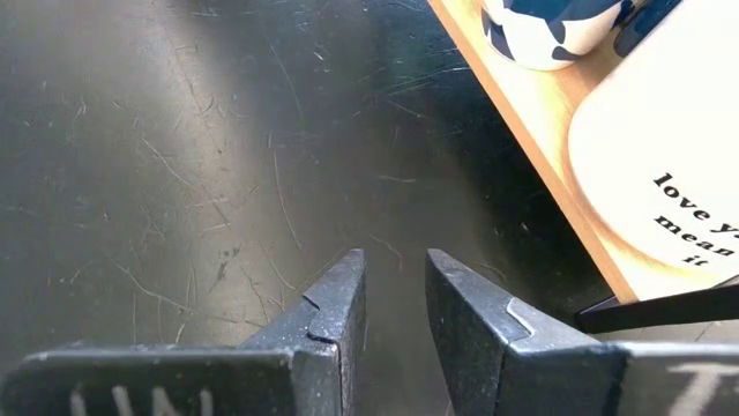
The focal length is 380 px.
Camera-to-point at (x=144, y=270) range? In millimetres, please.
193
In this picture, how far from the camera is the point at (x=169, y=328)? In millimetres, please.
183
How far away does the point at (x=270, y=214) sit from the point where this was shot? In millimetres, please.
210
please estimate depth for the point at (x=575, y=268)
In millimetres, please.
209
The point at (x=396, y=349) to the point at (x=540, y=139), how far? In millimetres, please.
127
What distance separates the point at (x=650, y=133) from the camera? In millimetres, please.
131
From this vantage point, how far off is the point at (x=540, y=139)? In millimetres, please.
186
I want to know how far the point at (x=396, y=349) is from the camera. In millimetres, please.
186
